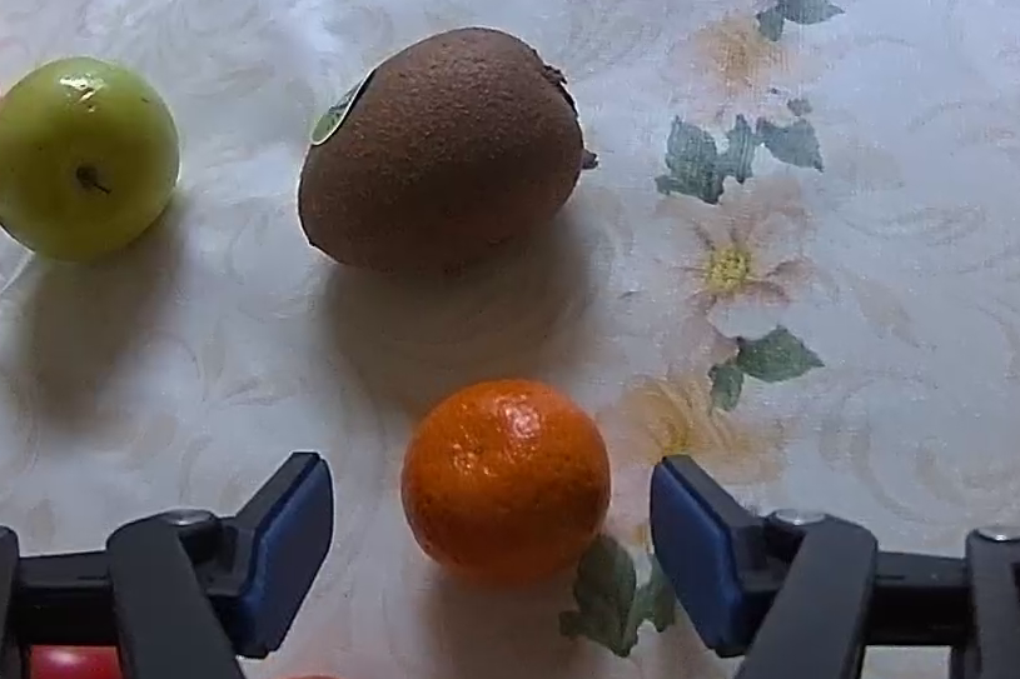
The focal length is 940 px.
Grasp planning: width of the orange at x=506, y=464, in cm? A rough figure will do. I'd put it at 4 centimeters.
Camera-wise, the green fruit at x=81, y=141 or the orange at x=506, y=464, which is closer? The orange is closest.
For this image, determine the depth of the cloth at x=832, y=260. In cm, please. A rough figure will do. Close to 18 centimeters.
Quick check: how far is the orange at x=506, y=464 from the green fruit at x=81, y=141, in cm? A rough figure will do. My estimate is 13 centimeters.
